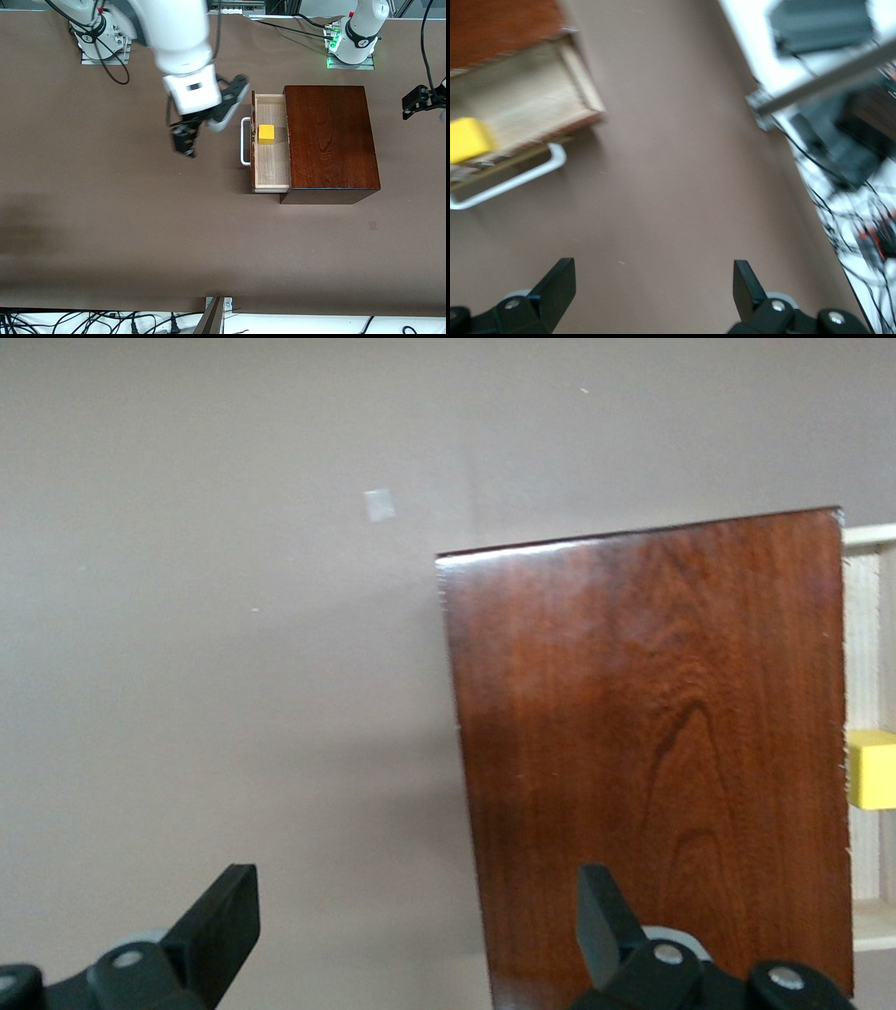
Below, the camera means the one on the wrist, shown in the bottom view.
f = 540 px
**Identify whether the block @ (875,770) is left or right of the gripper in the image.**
Right

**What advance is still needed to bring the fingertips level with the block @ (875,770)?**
23.7 cm

